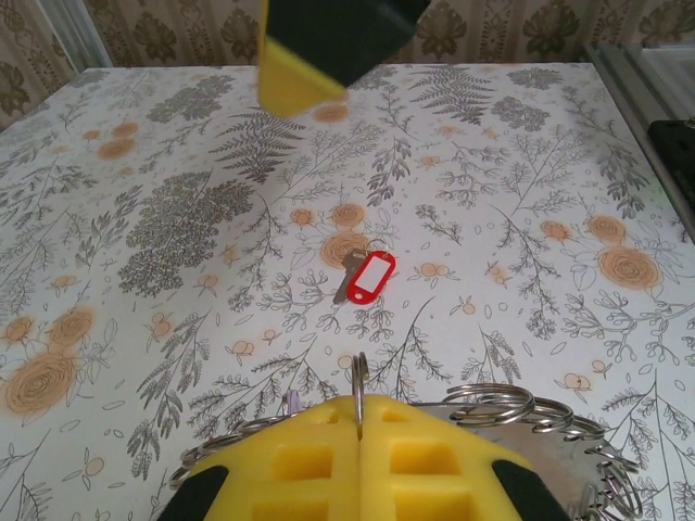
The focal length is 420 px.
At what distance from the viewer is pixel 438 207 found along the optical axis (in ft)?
1.164

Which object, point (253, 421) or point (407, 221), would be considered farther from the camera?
point (407, 221)

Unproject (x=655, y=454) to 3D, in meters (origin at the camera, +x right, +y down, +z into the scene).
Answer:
(0.154, 0.098, 0.212)

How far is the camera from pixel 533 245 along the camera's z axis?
0.317 meters

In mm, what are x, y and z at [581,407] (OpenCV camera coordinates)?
(127, 81, 231)

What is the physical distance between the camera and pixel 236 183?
39.9cm

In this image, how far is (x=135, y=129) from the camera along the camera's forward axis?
1.597 ft

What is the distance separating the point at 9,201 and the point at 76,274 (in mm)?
153

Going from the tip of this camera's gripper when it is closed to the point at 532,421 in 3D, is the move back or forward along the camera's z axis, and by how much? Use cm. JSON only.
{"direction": "forward", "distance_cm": 11.5}

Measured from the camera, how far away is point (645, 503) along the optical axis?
19.8 centimetres

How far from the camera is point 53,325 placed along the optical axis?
0.977ft

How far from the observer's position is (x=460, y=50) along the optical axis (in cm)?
58.3

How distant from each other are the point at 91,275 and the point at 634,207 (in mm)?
435

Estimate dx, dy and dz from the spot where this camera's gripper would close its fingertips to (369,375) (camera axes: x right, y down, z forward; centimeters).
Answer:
(0.9, 3.4, 16.1)

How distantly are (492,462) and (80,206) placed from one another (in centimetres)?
43.7

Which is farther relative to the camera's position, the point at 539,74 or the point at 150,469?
the point at 539,74

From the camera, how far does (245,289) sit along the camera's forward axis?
308mm

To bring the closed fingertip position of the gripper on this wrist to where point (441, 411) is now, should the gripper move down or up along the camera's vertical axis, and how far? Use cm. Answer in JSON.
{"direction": "down", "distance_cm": 4.8}

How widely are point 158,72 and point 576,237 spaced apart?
22.98 inches

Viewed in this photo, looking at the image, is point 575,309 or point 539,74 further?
point 539,74

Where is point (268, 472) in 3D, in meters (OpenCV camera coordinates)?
(-0.013, 0.034, 0.067)

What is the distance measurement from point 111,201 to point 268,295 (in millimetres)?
207

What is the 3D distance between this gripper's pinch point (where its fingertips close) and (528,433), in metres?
0.151

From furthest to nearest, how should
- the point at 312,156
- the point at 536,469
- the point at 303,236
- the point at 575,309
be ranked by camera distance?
the point at 312,156, the point at 303,236, the point at 575,309, the point at 536,469

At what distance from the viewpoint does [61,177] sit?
1.407 feet

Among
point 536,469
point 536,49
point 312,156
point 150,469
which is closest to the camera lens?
point 536,469

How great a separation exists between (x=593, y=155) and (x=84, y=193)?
48.4 cm
